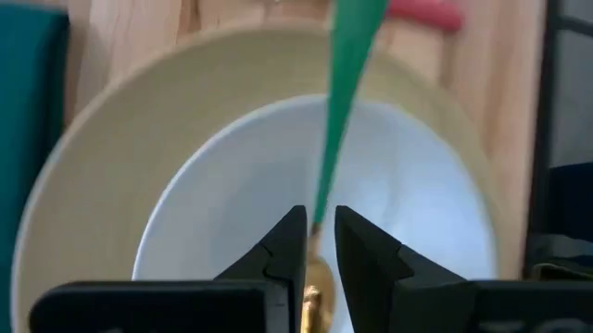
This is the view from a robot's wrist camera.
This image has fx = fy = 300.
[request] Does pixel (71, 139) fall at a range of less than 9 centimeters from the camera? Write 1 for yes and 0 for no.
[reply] 0
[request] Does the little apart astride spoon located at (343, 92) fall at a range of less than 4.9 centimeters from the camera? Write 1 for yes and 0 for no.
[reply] 0
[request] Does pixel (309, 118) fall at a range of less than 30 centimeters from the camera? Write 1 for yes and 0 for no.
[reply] 1
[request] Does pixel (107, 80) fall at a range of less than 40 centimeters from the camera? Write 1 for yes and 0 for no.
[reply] 1
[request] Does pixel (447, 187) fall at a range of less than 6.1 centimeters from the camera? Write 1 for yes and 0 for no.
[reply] 0
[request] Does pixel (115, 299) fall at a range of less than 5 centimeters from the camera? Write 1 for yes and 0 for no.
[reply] 1
